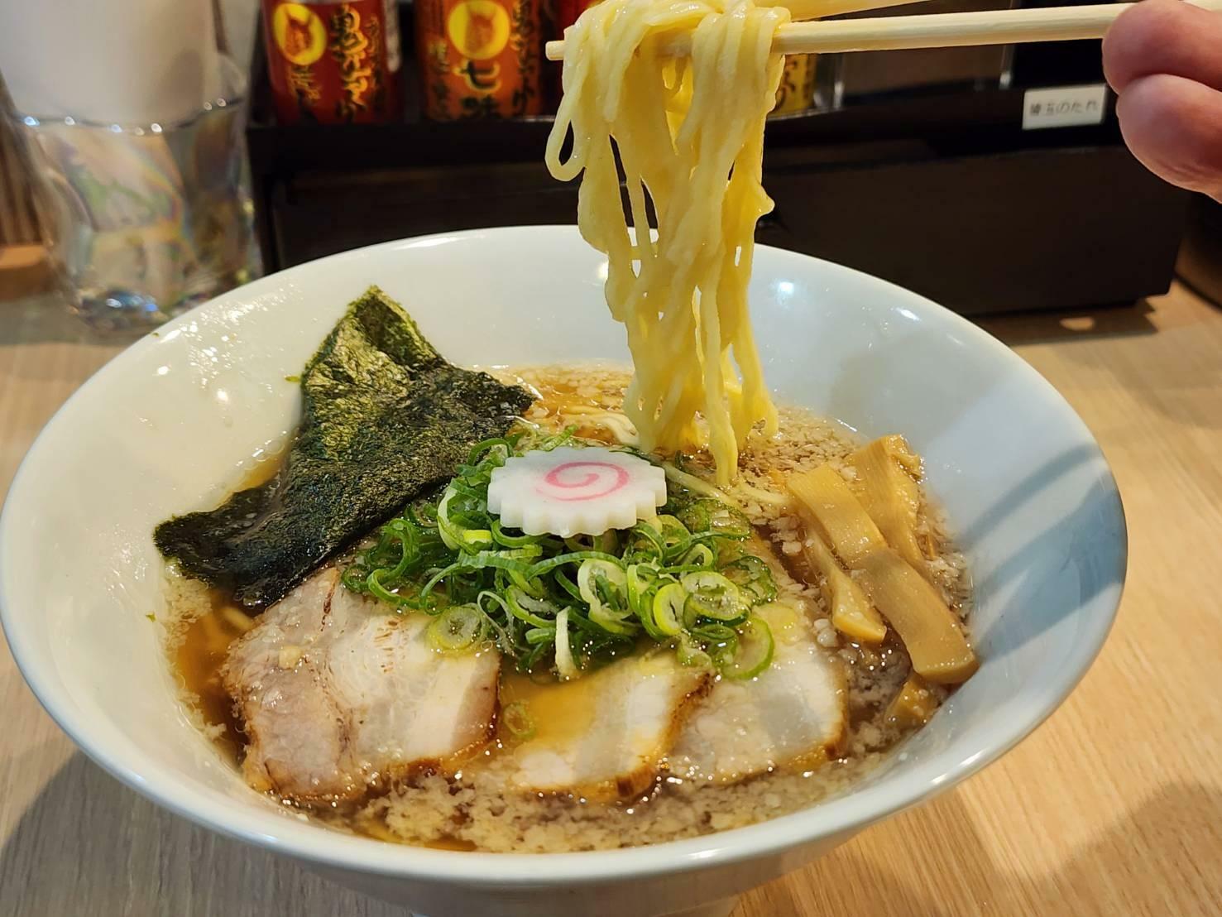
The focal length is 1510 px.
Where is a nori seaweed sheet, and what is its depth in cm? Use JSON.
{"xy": [345, 456], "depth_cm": 31.9}
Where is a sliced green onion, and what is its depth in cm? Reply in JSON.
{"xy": [565, 648], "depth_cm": 27.3}
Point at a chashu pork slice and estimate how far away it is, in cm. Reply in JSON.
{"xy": [352, 693], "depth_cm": 27.1}
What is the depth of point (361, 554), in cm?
30.3
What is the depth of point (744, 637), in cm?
28.0
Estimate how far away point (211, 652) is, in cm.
28.1
